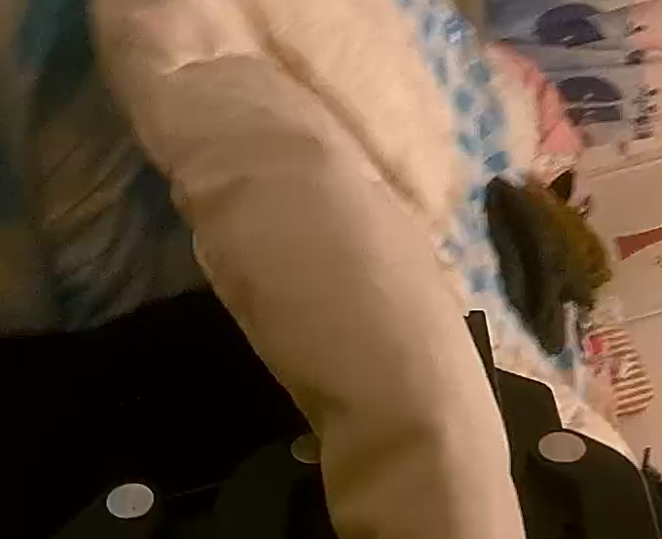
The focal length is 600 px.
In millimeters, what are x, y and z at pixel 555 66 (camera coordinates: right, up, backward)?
(677, 610, -1671)

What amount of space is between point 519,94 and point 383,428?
5.649ft

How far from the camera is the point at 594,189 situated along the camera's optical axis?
2131mm

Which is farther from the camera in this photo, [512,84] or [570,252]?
[512,84]

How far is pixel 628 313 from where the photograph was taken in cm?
190.4

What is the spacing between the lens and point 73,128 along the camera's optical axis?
9.49 inches

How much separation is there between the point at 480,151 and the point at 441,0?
0.324 m

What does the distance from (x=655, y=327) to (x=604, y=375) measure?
355 millimetres

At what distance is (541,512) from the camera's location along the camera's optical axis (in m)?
0.074

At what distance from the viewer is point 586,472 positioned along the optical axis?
0.244 ft

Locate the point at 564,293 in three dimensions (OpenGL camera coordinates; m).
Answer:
(0.477, -0.059, -1.185)

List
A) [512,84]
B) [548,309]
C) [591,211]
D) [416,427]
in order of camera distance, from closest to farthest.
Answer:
[416,427] → [548,309] → [512,84] → [591,211]

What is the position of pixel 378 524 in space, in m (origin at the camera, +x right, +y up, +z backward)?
(0.005, -0.031, -0.070)

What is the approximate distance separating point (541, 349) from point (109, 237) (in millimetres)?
1087

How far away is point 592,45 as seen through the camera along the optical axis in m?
1.562

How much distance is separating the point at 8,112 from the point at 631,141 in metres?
2.147

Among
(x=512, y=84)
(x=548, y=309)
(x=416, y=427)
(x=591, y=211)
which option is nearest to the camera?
(x=416, y=427)

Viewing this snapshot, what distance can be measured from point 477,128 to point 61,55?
43.27 inches

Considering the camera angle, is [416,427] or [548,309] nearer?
[416,427]

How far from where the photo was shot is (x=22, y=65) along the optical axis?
202mm

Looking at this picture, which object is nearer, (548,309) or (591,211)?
(548,309)

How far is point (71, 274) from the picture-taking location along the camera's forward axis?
287 millimetres

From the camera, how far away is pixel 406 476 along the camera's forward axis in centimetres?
6.9
